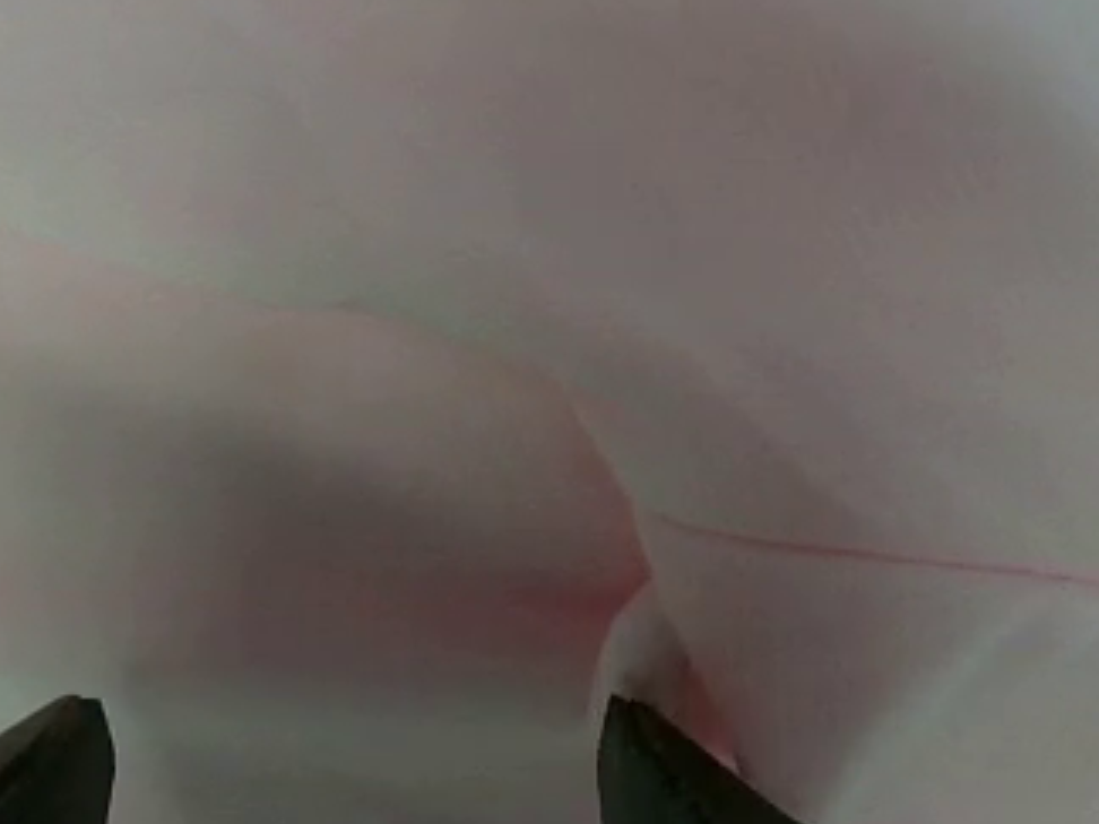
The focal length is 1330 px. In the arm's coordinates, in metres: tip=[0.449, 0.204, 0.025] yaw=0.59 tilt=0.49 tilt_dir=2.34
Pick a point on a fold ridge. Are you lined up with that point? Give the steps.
Fold ridge: at (629, 598)
Going straight down, the gripper lands at: (364, 686)
Error right in the image ~ 0.031 m
Error up in the image ~ 0.013 m
Image right, in the arm's axes = (cos(yaw), sin(yaw)) = (cos(0.59), sin(0.59)) = (0.831, 0.556)
Image up, in the arm's axes = (-sin(yaw), cos(yaw)) = (-0.556, 0.831)
Move = error right * image right + error up * image up = 0.031 * (0.831, 0.556) + 0.013 * (-0.556, 0.831) = (0.019, 0.028) m
Target = tip + move = (0.449, 0.204) + (0.019, 0.028) = (0.468, 0.232) m
Distance to move = sqrt(0.019**2 + 0.028**2) = 0.034 m
Lined up (within 0.02 m)? 0.034 >= 0.02, so no
